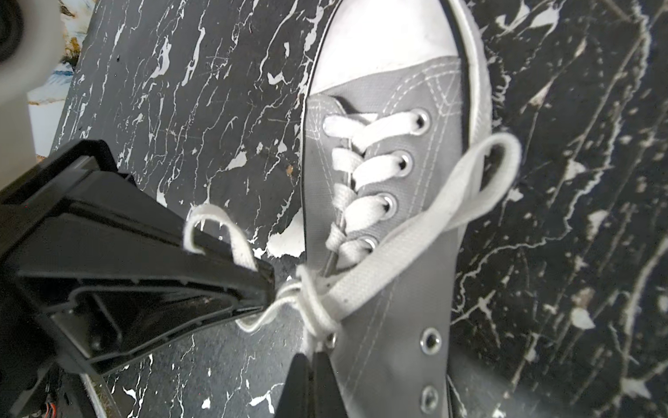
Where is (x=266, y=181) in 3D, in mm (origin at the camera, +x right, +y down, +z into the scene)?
(-48, -18, 202)

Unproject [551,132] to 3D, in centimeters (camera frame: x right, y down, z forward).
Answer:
(9.1, -3.0, 13.1)

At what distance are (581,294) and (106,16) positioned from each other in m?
0.542

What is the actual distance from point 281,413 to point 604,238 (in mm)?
130

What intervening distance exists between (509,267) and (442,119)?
0.068m

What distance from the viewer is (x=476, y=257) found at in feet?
0.456

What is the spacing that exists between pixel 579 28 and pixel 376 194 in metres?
0.111

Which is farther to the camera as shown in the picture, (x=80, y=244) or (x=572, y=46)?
(x=572, y=46)

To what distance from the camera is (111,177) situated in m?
0.113

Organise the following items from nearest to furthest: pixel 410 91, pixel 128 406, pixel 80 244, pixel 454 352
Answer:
pixel 80 244, pixel 410 91, pixel 454 352, pixel 128 406

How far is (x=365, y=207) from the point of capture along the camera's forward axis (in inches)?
4.38

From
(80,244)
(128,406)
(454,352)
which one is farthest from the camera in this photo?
(128,406)

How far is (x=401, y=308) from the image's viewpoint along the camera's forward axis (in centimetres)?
10.4

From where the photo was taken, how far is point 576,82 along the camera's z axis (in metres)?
0.129

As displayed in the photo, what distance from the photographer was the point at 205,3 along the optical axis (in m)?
0.258

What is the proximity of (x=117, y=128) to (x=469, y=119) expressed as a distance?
0.365 meters

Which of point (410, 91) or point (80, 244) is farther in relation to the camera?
point (410, 91)

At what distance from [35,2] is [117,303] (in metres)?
0.093

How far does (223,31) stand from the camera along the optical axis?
242mm

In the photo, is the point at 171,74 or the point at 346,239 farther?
the point at 171,74

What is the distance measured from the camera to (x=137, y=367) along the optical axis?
25.0cm

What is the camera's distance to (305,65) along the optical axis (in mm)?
196

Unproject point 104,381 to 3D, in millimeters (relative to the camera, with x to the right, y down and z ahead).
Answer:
(-224, 156, 274)
